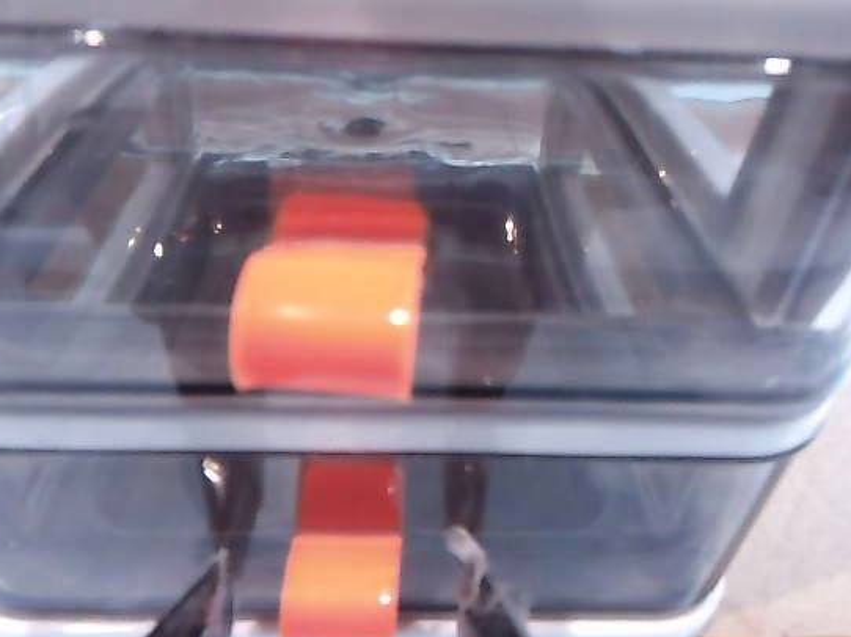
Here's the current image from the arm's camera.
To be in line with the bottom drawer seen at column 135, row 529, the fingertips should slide 3.4 cm left.
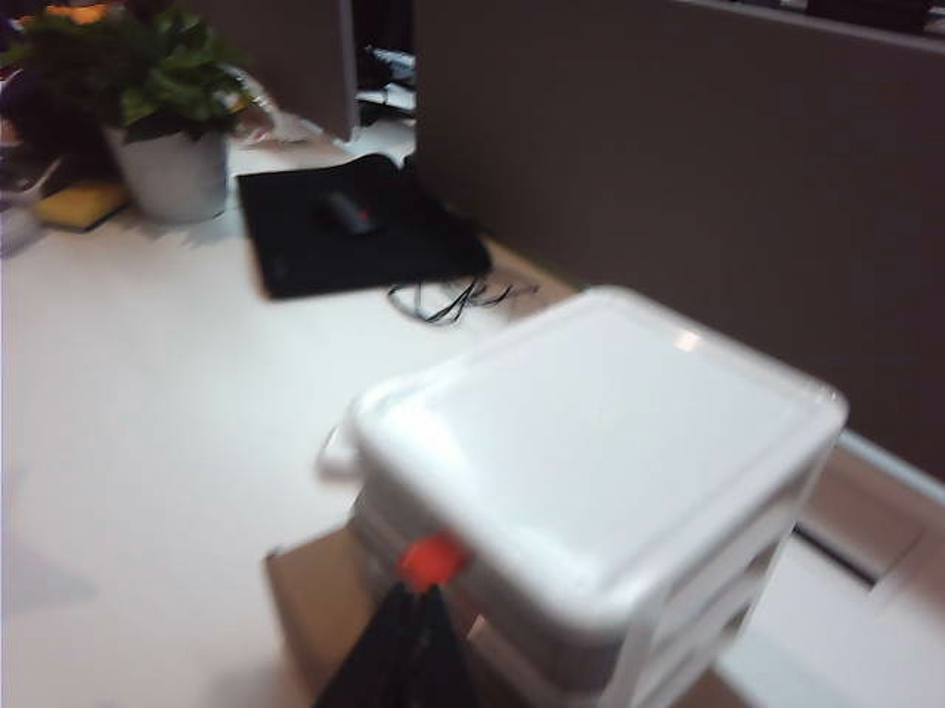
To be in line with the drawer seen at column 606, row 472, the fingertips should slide 5.1 cm right.
